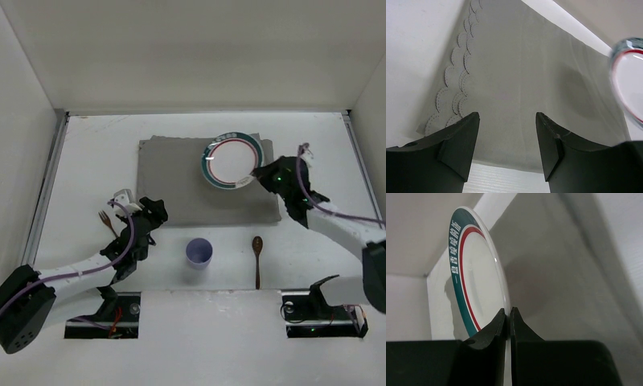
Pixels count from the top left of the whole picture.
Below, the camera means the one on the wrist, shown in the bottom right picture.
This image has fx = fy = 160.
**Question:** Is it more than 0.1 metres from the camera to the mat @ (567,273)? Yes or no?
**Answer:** Yes

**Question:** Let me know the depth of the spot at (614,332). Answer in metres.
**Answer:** 0.197 metres

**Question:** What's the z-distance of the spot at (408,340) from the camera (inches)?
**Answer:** 28.1 inches

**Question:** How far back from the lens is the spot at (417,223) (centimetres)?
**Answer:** 51.0 centimetres

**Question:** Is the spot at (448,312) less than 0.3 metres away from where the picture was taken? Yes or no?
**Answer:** No

